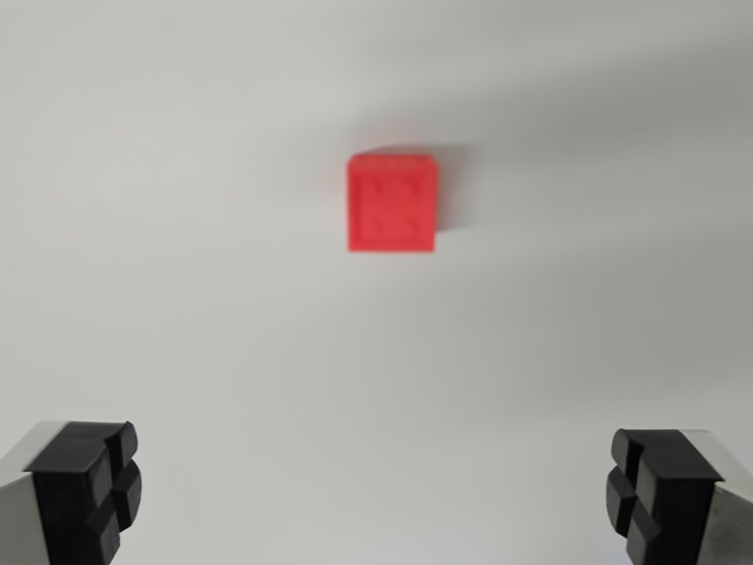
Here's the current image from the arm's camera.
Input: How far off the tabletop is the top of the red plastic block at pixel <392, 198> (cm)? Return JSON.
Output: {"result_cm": 5.1}
